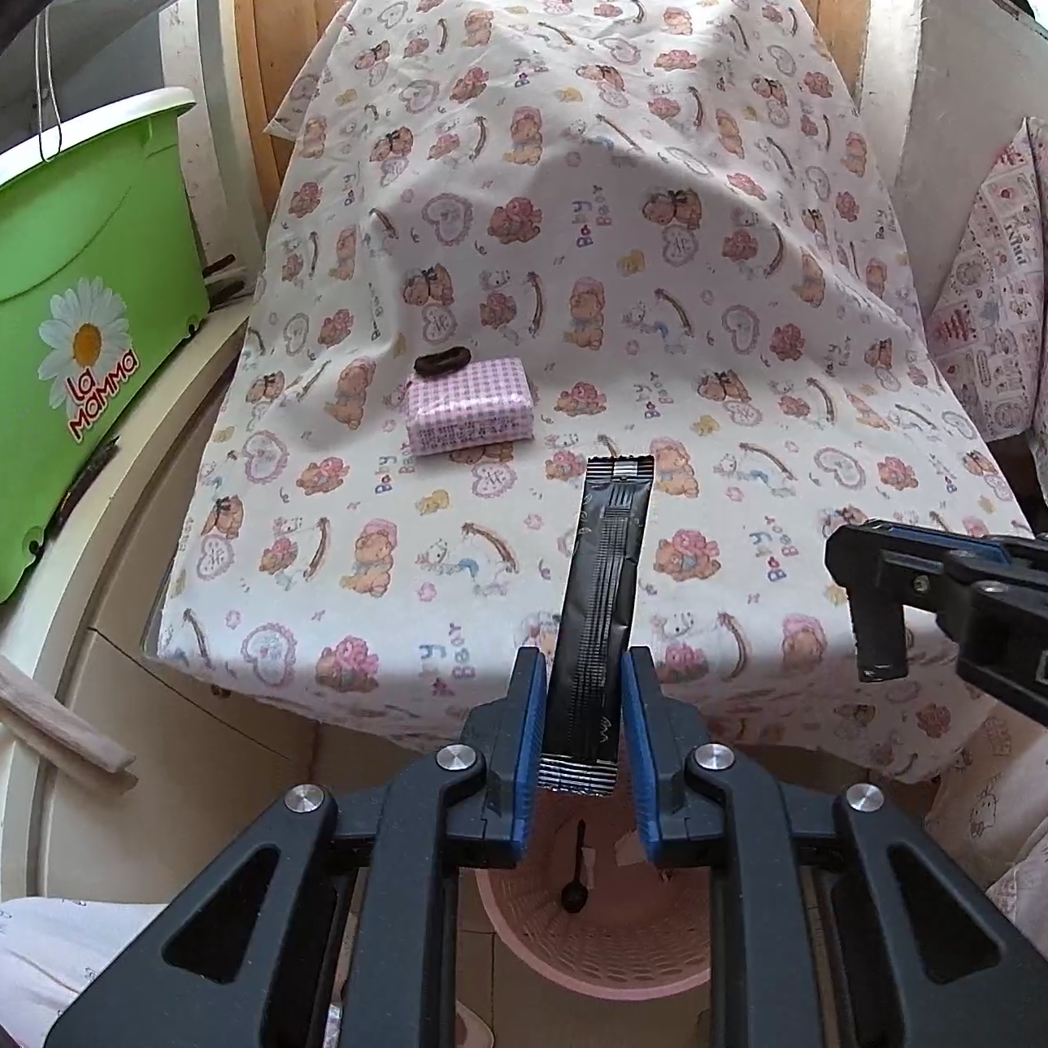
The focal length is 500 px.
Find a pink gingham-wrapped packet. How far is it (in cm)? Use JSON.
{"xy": [470, 404], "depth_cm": 27.0}
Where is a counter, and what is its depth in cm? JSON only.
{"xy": [662, 259], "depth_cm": 28.7}
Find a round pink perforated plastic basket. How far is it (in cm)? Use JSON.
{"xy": [597, 958], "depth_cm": 31.7}
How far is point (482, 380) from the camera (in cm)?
28.1
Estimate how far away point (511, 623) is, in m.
0.216
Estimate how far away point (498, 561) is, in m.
0.238
